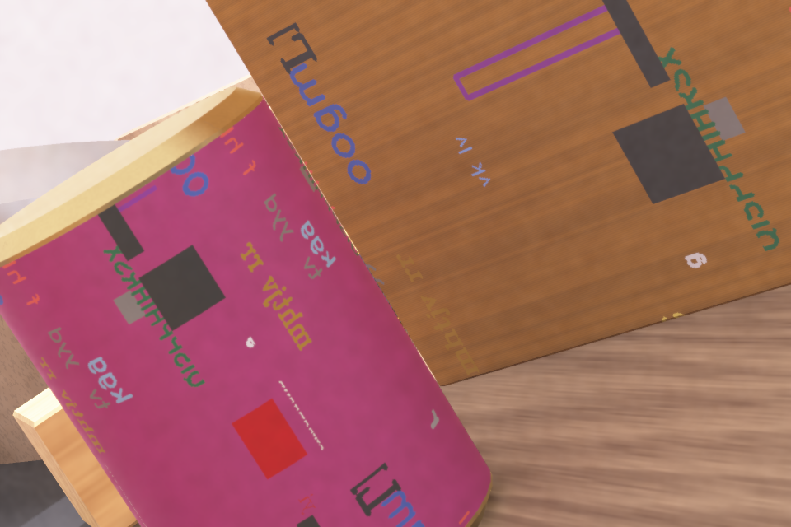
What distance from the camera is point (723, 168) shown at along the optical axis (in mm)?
411

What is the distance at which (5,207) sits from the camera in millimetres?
876

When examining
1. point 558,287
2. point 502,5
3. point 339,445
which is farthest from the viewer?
point 558,287

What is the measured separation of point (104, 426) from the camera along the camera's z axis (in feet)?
1.202

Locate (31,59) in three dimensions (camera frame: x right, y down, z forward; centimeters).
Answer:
(-69.9, -39.2, 333.3)

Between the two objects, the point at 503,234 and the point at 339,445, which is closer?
the point at 339,445

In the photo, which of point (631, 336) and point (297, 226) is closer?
point (297, 226)

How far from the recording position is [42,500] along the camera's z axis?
2.112ft

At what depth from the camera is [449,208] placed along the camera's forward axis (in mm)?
463

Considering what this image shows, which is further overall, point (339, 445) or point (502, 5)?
point (502, 5)

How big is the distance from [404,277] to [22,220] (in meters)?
0.141

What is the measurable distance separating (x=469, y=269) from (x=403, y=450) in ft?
0.355

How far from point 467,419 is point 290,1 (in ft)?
0.393

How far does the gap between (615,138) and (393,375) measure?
3.59 inches

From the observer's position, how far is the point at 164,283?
350 millimetres

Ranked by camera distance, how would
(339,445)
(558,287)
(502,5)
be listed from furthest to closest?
(558,287) > (502,5) > (339,445)

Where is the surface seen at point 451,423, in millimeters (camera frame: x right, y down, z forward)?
(12, 36, 388)

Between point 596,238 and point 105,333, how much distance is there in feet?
0.467

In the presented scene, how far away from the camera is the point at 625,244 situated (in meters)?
0.437

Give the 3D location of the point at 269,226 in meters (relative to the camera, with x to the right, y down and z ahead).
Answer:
(-0.026, -0.008, 0.360)

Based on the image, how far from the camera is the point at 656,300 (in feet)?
1.447

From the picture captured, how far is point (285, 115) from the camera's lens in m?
0.478

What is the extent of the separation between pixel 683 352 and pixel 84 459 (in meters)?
0.208
